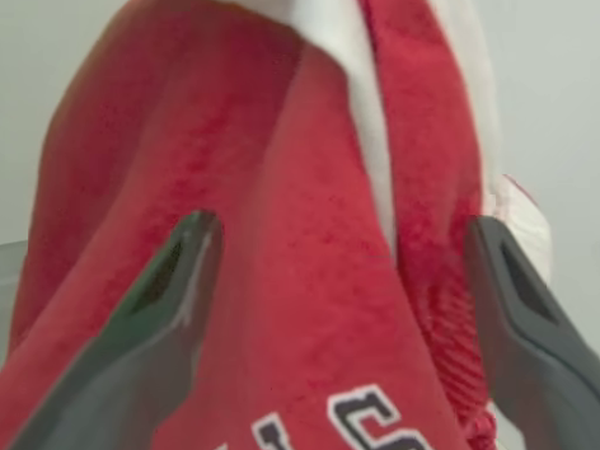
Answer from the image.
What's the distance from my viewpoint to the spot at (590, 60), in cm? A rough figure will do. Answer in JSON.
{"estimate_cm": 63}
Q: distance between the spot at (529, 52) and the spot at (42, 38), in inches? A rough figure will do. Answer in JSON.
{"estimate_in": 23}
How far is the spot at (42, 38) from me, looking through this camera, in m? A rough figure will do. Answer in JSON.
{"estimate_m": 0.74}
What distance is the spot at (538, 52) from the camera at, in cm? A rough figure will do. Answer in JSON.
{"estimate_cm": 68}
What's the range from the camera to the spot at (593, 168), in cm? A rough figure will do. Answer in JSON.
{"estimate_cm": 64}
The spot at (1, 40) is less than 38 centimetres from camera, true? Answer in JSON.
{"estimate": false}
